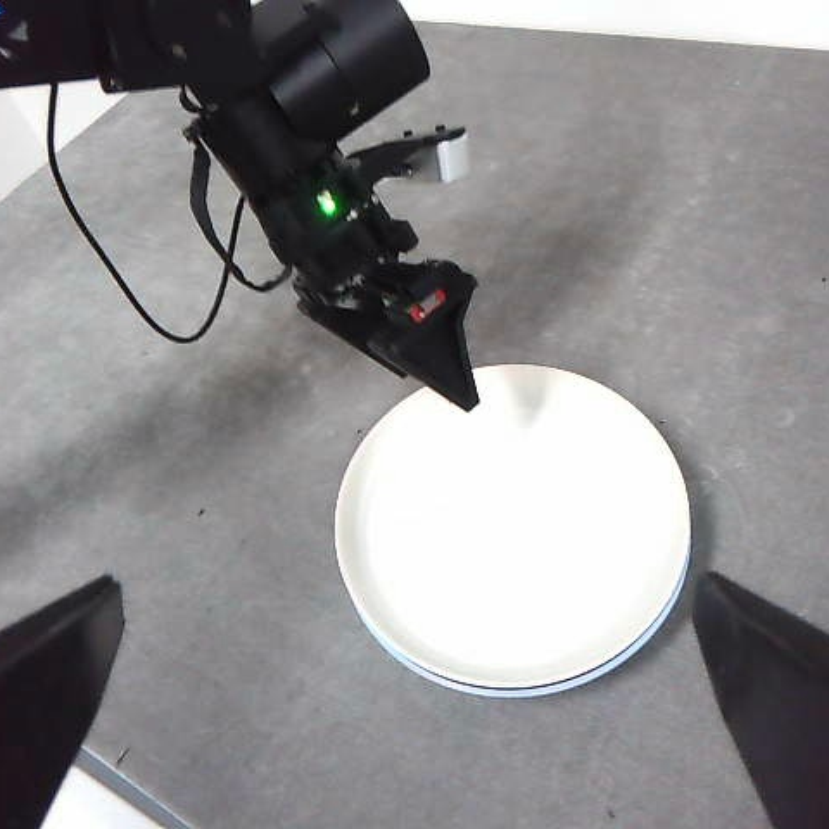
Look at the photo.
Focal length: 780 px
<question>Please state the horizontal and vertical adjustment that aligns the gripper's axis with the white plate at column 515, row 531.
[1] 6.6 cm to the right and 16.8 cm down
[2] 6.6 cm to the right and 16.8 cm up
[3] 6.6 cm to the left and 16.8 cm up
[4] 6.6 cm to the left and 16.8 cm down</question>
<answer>[1]</answer>
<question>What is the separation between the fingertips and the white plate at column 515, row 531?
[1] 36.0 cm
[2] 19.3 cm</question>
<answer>[1]</answer>
